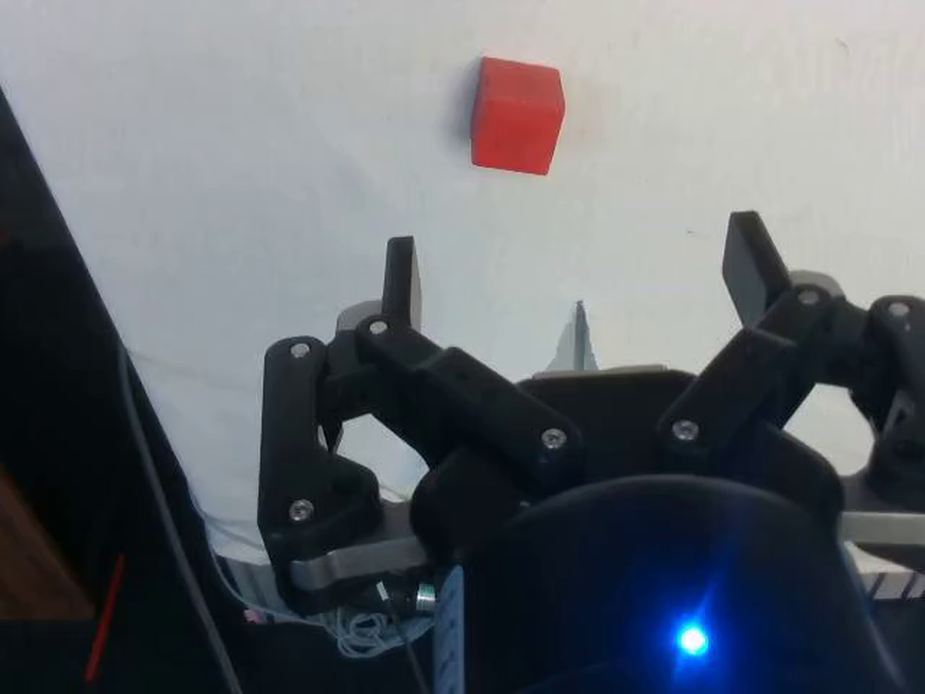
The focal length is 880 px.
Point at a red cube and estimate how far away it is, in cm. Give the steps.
Location: (518, 114)
Edge pixels: (509, 170), (526, 64)
Apparent size = sqrt((526 - 509)^2 + (170 - 64)^2) = 107 px
Actual size: about 6.6 cm
Distance from the camera = focal length * actual size / apparent size = 880 * 6.6 / 107 = 54.3 cm
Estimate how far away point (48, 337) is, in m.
1.312
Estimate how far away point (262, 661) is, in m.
1.085
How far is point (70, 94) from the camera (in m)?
0.576
